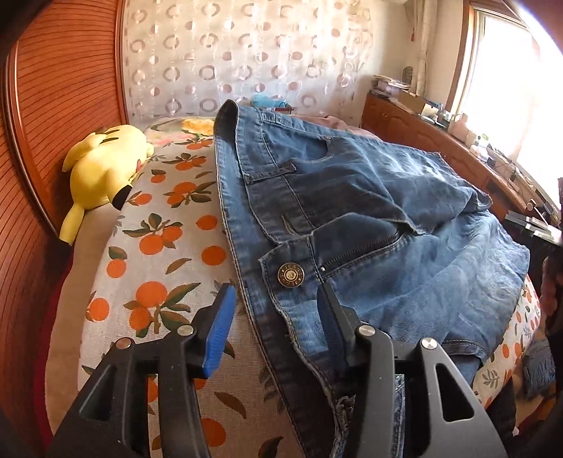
How wide is the brass button where the fingers would close on it? A rough figure will do. -> 0.02 meters
Which one is more in the foreground, the yellow plush toy or the orange-fruit-printed bedsheet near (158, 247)? -> the orange-fruit-printed bedsheet
